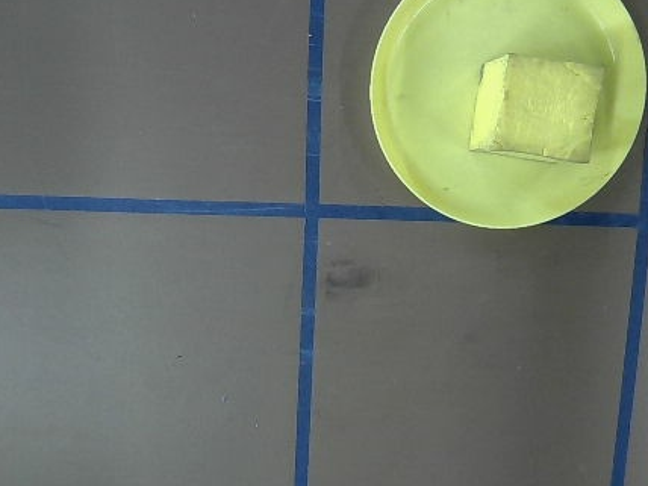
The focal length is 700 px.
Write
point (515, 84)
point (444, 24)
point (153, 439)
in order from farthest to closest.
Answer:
1. point (153, 439)
2. point (444, 24)
3. point (515, 84)

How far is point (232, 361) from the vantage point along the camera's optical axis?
1.674ft

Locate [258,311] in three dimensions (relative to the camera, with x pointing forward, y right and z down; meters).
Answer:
(0.506, -0.048, 0.049)

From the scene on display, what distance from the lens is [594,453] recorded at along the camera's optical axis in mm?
524

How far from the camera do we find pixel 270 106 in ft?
1.601

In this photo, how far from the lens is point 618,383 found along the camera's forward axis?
20.37 inches

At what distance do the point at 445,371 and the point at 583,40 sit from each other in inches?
9.87

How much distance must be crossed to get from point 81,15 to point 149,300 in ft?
0.663

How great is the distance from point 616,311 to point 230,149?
30.2cm

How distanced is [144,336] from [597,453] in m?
0.347

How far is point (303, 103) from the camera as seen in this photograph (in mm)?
488

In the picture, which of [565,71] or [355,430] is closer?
[565,71]

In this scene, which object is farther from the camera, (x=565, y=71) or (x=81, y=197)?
(x=81, y=197)

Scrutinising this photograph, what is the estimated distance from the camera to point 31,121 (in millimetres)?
486

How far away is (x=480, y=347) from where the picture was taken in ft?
1.680

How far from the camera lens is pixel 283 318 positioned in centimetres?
50.7

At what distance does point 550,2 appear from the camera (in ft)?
1.569

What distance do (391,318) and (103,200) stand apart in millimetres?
222

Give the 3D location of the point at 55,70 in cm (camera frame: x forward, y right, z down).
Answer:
(48.2, -18.5, -11.9)

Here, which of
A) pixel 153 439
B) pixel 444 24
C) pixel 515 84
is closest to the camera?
pixel 515 84

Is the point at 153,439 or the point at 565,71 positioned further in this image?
the point at 153,439

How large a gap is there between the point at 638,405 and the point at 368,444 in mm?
202

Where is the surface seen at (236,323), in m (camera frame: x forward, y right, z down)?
(0.507, -0.063, 0.058)
